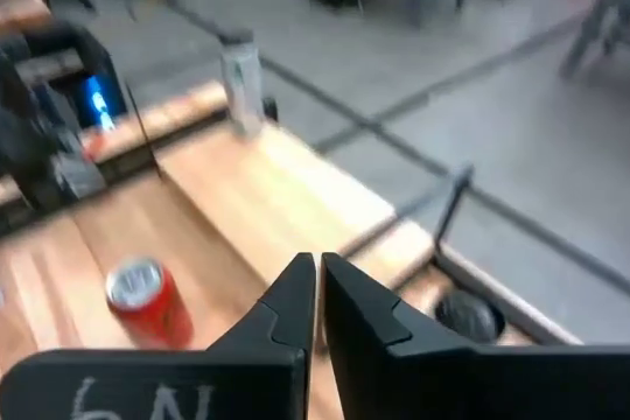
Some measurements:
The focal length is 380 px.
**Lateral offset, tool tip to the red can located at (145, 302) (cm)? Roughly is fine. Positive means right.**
-14

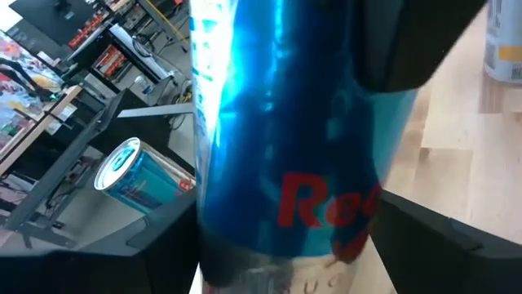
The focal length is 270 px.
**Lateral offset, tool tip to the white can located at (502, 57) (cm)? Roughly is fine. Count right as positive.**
21

